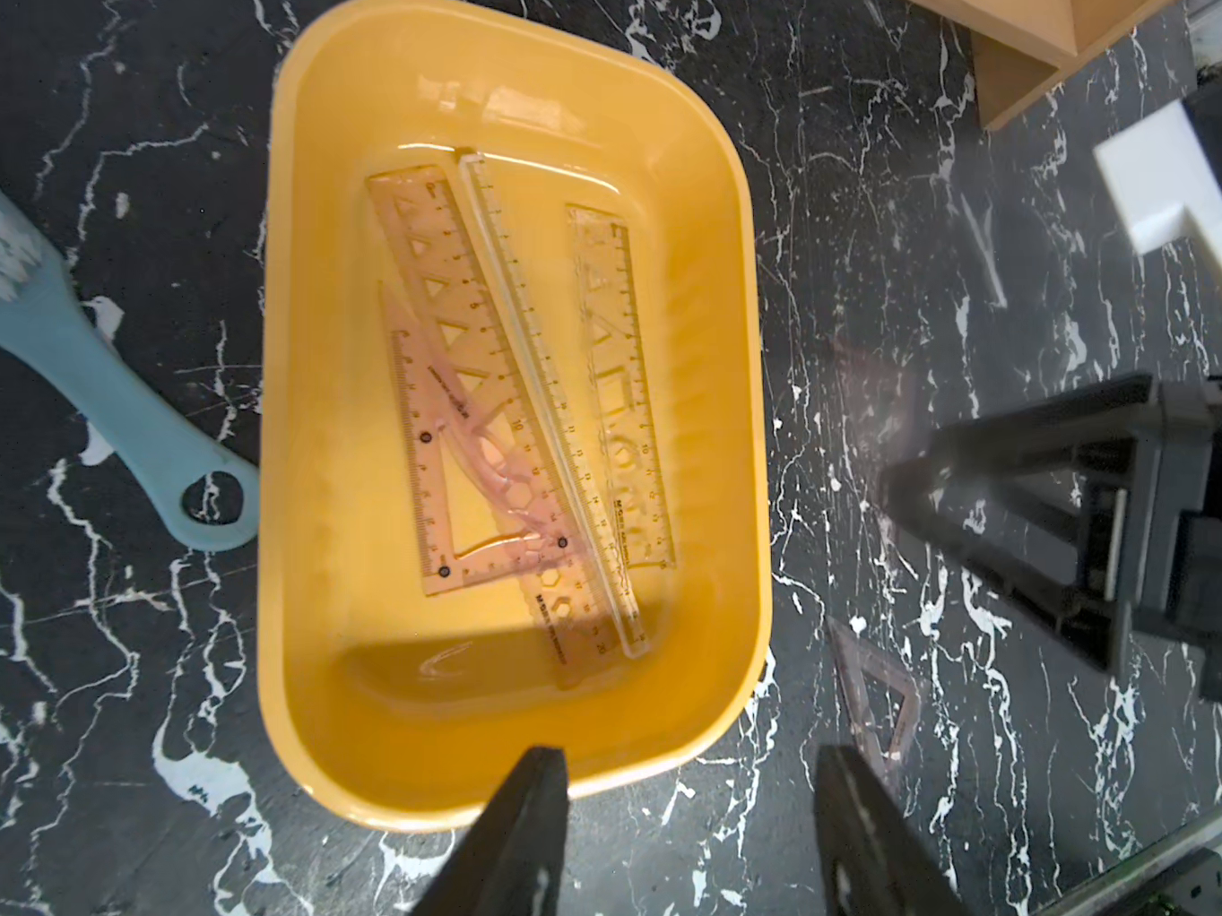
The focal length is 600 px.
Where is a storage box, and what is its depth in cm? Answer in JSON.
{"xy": [292, 377], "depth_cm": 17.4}
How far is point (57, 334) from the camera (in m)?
0.191
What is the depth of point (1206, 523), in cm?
16.9
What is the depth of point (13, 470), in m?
0.185
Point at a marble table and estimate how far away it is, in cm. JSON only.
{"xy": [880, 192], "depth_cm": 37.5}
